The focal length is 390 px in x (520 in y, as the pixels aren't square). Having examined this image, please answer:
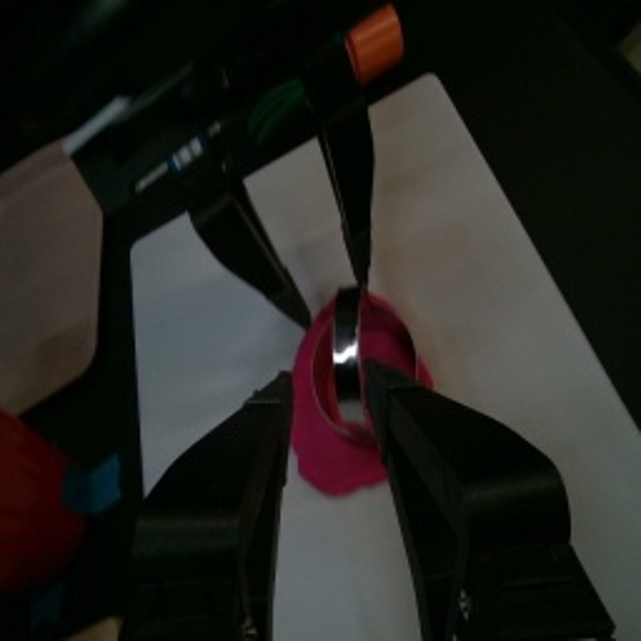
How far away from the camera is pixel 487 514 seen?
2.82 inches

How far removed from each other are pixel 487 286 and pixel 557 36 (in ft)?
0.561

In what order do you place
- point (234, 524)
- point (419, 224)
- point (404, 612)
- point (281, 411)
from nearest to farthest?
point (234, 524) → point (281, 411) → point (404, 612) → point (419, 224)

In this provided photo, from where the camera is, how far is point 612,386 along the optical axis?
0.208 metres

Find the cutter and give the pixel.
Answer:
(351,346)

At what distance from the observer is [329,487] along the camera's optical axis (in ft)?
0.718

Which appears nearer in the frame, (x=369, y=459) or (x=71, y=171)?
(x=369, y=459)

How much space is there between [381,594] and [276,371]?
0.381 ft

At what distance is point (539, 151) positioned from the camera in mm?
264

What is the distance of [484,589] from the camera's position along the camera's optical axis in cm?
6.8

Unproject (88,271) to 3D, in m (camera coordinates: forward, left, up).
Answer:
(0.327, 0.198, 0.034)

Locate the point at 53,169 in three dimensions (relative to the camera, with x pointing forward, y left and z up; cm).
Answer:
(38.6, 26.9, 11.7)

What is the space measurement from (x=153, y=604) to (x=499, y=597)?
0.060 m

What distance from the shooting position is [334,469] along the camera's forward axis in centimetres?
21.9

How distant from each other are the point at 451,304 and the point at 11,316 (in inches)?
14.15

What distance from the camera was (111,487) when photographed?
254mm

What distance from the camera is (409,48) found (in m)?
0.323
